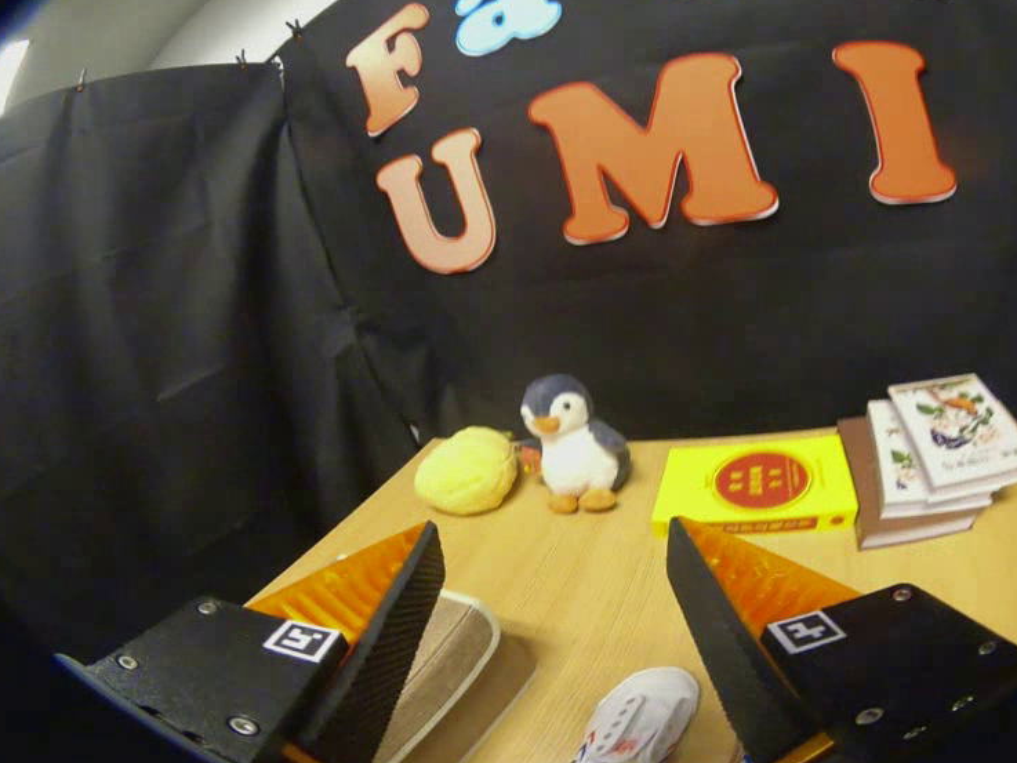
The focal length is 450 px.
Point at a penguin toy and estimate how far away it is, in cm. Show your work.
Location: (574, 444)
Edges: (541, 454), (614, 430)
Size in the image = sqrt((614 - 541)**2 + (454 - 430)**2) = 77 px
True size ~ 11.4 cm
Distance = focal length * true size / size in the image = 450 * 11.4 / 77 = 66.6 cm
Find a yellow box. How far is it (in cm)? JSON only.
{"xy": [756, 484], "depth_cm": 51.7}
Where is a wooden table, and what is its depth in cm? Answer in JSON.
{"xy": [589, 600], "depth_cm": 44.3}
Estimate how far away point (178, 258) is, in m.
0.805
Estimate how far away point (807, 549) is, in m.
0.415
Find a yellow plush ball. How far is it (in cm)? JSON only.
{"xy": [468, 471], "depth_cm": 64.3}
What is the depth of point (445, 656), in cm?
27.0
